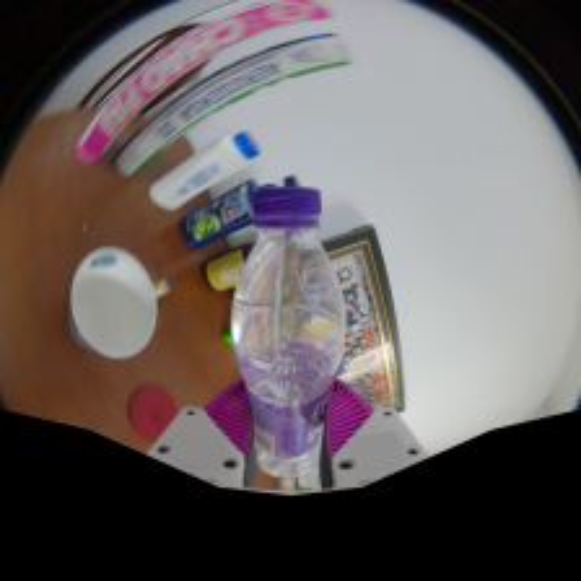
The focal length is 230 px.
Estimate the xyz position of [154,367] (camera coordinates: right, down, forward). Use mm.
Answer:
(-196, 111, 266)

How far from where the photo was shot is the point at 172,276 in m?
0.351

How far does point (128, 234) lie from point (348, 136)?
48.5 cm

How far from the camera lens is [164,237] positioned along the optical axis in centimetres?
34.9

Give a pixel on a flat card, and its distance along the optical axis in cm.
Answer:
(364, 312), 52.0 cm

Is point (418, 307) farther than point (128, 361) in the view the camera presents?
Yes

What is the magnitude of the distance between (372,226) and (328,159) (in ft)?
0.605

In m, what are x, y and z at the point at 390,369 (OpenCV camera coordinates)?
(0.275, 0.224, 0.563)

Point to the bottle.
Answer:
(284, 325)

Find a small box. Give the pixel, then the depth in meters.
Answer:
[219,229], 0.377 meters

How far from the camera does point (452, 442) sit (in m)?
0.744

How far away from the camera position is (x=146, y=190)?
1.035 feet

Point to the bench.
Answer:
(79, 195)

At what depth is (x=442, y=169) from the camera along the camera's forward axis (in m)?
0.396

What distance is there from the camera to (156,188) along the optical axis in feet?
1.051

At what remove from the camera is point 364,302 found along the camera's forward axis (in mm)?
512

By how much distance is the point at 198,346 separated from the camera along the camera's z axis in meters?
0.367

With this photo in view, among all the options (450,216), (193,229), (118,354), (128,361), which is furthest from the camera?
(450,216)

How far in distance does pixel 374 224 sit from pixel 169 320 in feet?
1.518

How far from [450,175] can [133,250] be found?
0.676m

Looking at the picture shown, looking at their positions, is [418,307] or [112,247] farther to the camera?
[418,307]

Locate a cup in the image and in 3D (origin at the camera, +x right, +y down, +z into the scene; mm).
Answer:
[112, 304], at (-180, 16, 173)
